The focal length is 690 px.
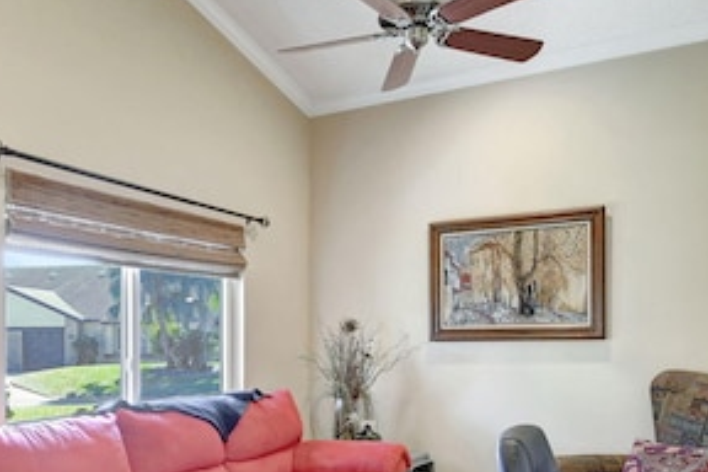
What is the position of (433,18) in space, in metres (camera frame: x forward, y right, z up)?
(3.08, 0.32, 0.88)

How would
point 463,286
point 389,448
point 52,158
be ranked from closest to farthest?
point 52,158, point 389,448, point 463,286

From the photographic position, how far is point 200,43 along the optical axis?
4.45 metres

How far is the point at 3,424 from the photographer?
9.53 ft

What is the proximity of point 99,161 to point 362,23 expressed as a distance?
6.22 ft

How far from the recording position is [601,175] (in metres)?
4.58

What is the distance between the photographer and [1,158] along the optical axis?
3.05 m

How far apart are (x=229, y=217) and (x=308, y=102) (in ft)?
4.63

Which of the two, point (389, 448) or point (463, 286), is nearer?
point (389, 448)

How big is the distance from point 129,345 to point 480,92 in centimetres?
289

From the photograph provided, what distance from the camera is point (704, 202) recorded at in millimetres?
4332

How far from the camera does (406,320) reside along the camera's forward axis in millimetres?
4998

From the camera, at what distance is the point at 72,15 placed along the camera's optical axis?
11.6 feet

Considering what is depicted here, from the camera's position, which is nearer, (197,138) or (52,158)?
(52,158)

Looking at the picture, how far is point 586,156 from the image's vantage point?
15.2 feet

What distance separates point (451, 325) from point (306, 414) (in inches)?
51.4

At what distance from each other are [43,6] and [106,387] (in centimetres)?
191

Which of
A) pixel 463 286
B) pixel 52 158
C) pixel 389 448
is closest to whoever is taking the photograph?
pixel 52 158

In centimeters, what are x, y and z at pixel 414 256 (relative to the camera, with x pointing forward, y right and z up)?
(505, 42, -17)

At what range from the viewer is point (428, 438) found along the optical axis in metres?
4.81

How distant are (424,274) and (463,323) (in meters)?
0.46

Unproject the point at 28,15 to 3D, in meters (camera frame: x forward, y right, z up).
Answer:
(3.28, -1.52, 1.01)

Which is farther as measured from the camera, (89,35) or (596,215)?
(596,215)
